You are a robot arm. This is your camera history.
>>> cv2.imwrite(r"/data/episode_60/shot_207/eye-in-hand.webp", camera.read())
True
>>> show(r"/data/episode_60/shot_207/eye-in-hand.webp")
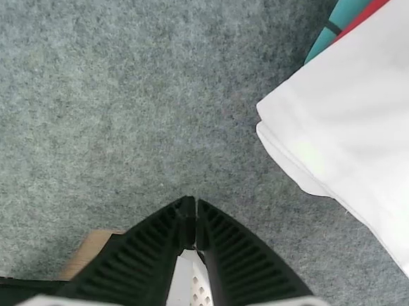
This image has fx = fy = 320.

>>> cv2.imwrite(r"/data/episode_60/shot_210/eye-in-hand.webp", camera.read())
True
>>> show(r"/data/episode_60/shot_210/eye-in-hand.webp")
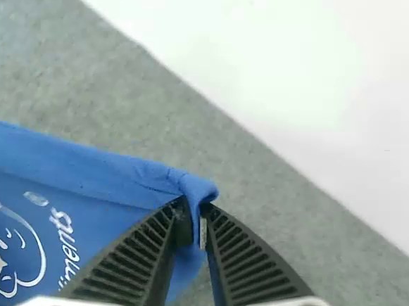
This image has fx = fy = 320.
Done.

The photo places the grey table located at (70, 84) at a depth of 47.4 centimeters.
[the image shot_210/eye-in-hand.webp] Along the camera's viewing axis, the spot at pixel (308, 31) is 41.4 centimeters out.
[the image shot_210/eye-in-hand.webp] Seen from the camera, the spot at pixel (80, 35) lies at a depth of 52.9 centimeters.
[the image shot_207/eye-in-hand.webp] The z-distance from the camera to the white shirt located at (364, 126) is 15.2 centimeters.
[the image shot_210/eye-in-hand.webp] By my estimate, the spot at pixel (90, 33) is 53.9 centimeters from the camera.
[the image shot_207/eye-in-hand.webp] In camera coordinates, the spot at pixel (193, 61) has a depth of 19.5 centimeters.
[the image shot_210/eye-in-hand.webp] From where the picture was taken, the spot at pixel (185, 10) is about 48.6 centimeters away.
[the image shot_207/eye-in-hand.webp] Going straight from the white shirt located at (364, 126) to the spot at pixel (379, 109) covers 1.0 centimeters.
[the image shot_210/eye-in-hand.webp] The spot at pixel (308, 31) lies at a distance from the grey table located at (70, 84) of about 34.2 centimeters.
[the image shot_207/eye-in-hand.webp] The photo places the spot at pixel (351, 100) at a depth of 14.8 centimeters.
